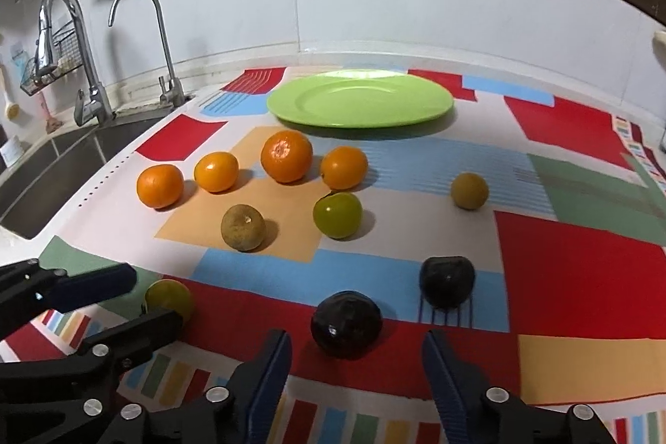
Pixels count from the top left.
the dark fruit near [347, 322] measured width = 3 centimetres
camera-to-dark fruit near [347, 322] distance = 12 centimetres
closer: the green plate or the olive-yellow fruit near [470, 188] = the olive-yellow fruit
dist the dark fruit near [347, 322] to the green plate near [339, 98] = 32 centimetres
